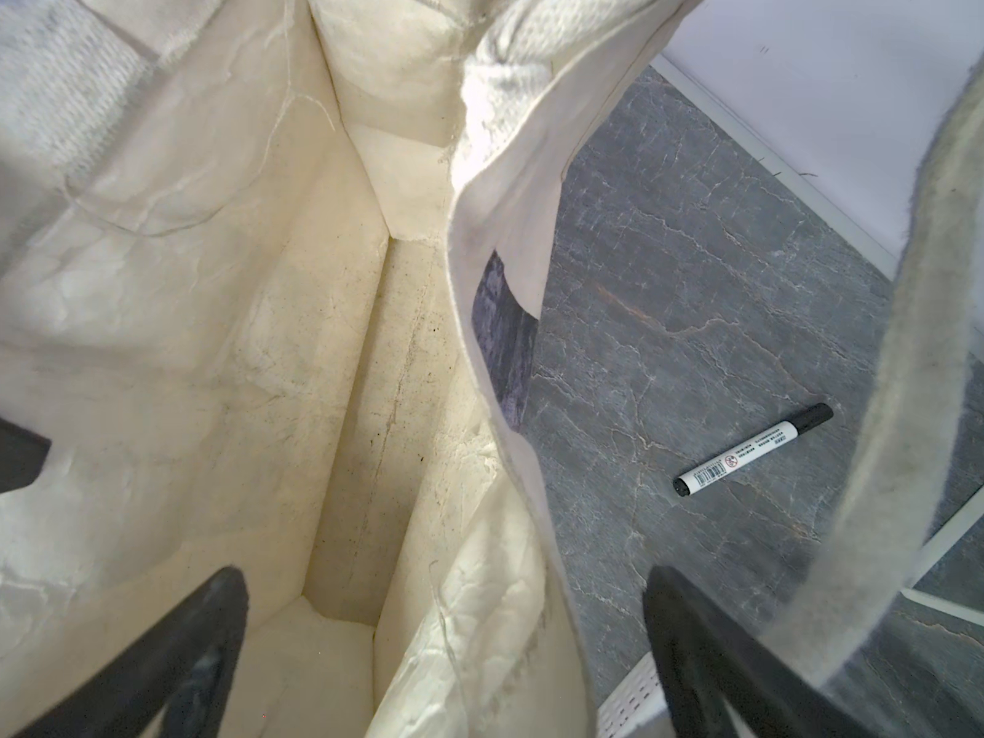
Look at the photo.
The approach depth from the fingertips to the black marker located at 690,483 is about 184 millimeters.
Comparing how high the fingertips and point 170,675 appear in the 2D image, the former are higher.
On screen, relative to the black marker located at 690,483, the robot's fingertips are lower.
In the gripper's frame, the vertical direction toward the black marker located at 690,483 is down.
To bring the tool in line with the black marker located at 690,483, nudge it right.
